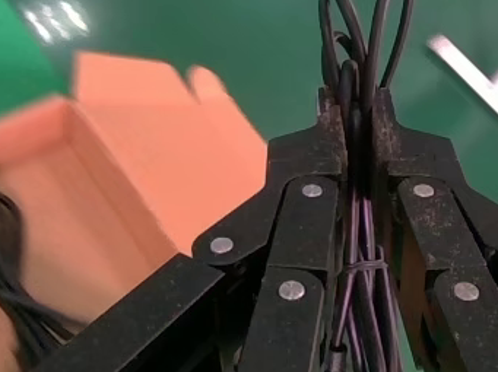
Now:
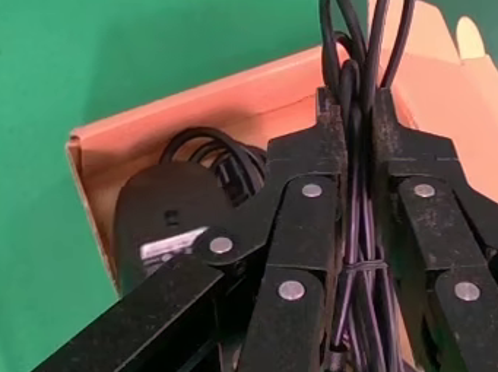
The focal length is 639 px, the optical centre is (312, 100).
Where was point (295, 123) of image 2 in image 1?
[34, 171]
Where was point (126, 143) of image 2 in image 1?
out of view
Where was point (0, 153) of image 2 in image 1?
out of view
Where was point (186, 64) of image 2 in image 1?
out of view
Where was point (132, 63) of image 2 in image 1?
out of view
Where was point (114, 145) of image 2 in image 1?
out of view
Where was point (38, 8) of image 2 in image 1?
out of view
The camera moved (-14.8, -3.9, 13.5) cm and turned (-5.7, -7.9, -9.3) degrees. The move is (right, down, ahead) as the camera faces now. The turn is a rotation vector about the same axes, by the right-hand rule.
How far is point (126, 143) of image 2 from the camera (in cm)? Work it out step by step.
In image 1: out of view, so can't triangulate
Depth by eye ≈ 34.1 cm
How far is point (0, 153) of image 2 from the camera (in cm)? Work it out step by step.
In image 1: out of view, so can't triangulate
Depth by eye ≈ 35.0 cm
